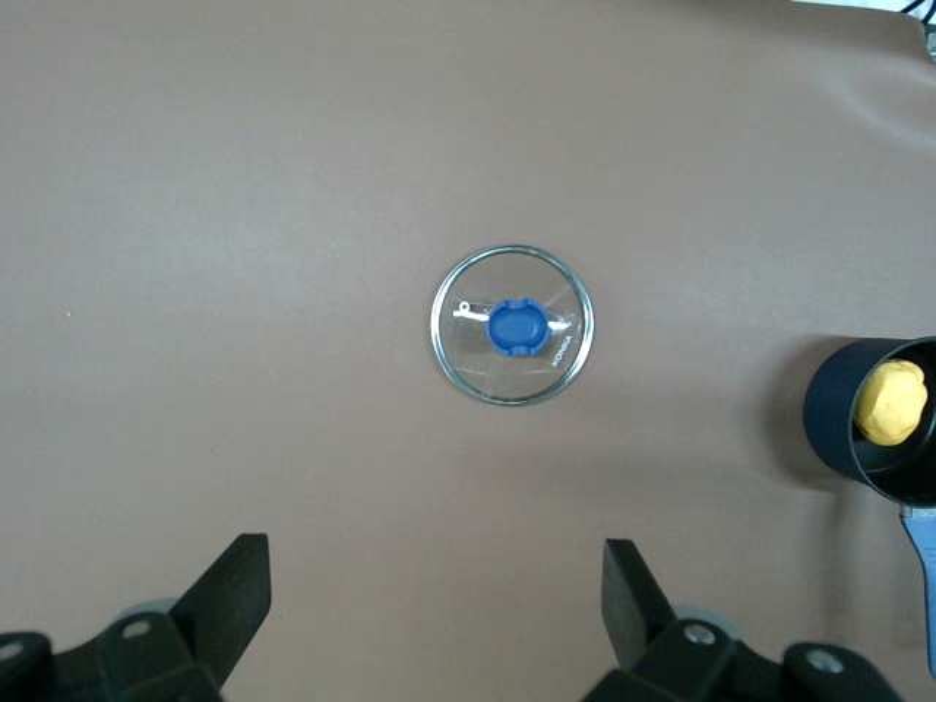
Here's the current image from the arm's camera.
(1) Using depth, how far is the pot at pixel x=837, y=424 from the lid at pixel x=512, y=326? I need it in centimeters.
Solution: Taking depth into account, the pot and the lid are 34.3 centimeters apart.
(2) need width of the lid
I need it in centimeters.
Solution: The lid has a width of 17.3 centimeters.
